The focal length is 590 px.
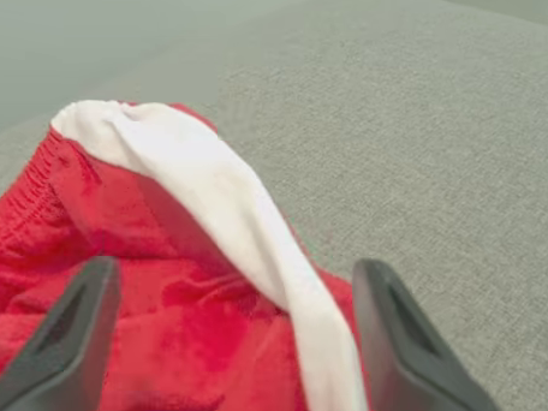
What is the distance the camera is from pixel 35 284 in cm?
17.5

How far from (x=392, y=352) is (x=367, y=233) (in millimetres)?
196

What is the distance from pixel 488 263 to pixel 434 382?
0.659 ft

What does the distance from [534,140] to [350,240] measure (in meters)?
0.129

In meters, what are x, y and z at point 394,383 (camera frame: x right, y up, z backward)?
(0.018, -0.026, -0.087)

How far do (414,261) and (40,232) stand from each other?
164 mm

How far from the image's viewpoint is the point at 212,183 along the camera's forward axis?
0.478ft

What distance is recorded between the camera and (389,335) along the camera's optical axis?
0.091 metres

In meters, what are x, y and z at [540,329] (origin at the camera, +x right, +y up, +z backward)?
(0.106, -0.050, -0.242)

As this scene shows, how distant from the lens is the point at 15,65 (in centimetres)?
61.4

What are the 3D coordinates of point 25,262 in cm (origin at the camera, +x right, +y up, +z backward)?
(-7.6, -1.7, -17.5)

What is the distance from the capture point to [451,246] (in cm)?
27.7

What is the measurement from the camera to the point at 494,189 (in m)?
0.305

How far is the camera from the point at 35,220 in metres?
0.174

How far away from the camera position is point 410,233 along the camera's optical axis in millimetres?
283

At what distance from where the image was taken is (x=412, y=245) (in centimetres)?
27.6
